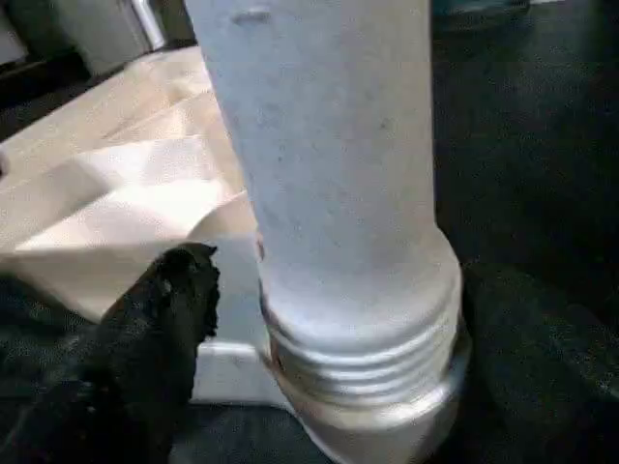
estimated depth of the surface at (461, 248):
204 millimeters
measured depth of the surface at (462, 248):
204 millimeters
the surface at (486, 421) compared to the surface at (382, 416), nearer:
the surface at (382, 416)
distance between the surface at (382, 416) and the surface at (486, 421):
72 millimeters
